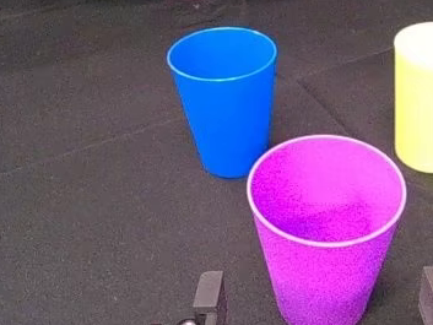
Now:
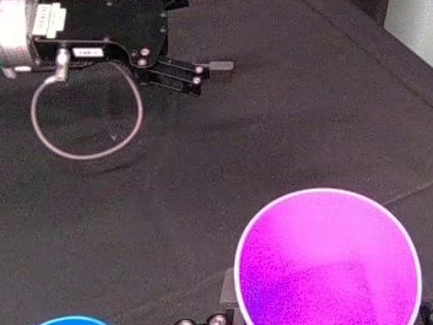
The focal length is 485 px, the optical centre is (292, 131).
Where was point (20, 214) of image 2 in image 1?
[129, 48]
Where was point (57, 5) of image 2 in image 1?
out of view
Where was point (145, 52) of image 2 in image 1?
out of view
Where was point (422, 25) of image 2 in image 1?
out of view
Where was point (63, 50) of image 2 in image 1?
out of view
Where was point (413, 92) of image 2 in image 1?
out of view
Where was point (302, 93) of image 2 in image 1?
out of view
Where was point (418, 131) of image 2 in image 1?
out of view
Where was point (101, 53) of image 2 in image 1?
out of view
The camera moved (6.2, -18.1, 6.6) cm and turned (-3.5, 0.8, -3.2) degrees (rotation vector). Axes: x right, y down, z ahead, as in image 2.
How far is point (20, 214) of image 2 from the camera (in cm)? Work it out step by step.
In image 1: (129, 48)
Lens distortion: small
Corrected for the turn = (129, 48) rotated by (3.5, -0.8, 3.2) degrees = (125, 7)
Shift in y = 7 - 214 = -207 px
Pixels from centre = 7 - 131 = -124 px
Depth = (focal length × move down - pixels from centre × move ahead) / shift = (485 × (-18.1) - (-124) × 6.6) / (-207) = (-8778.5 - (-818.4)) / (-207) = -7960.1 / (-207) = 38.5 cm
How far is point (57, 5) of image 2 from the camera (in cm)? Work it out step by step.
In image 1: out of view, so can't triangulate
Depth ≈ 36.9 cm
